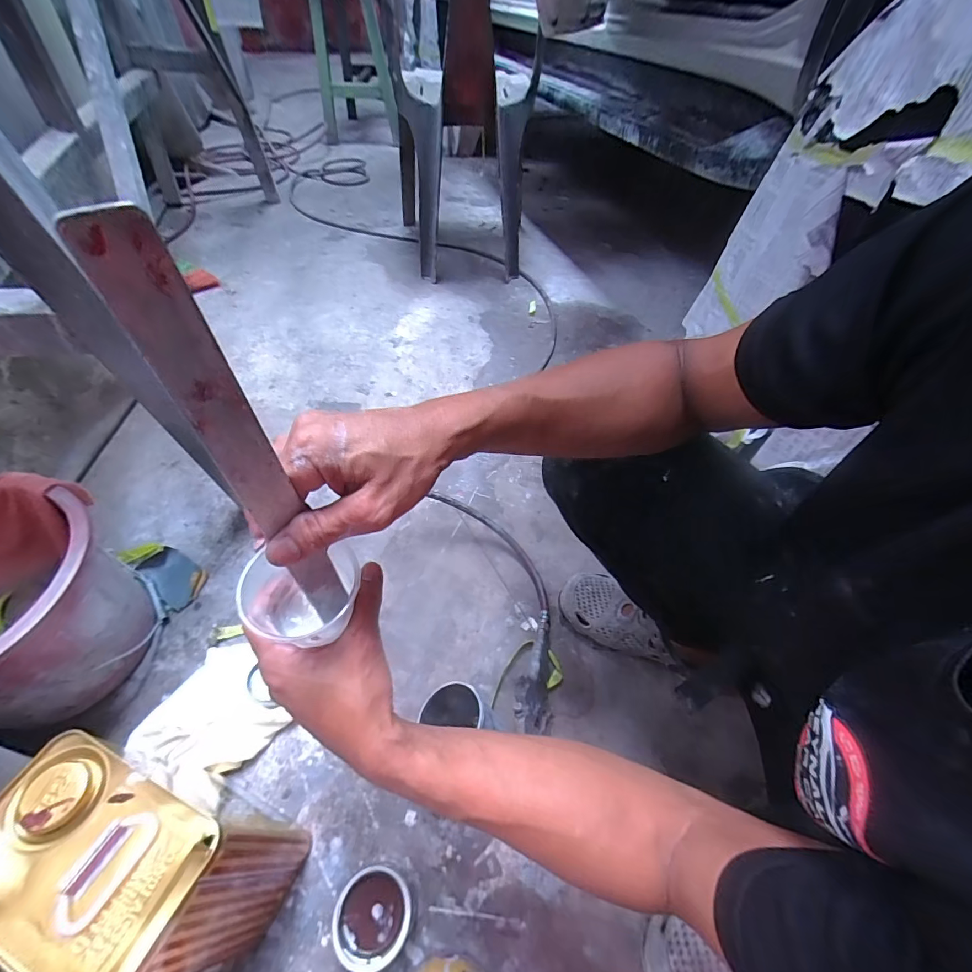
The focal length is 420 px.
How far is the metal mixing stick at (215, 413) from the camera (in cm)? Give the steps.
Edge pixels: (81, 209), (348, 601)
True size ~ 24.4 cm
Size in pixels = sqrt((348 - 81)**2 + (601 - 209)**2) = 474 px
Depth = focal length * true size / size in pixels = 420 * 24.4 / 474 = 21.6 cm
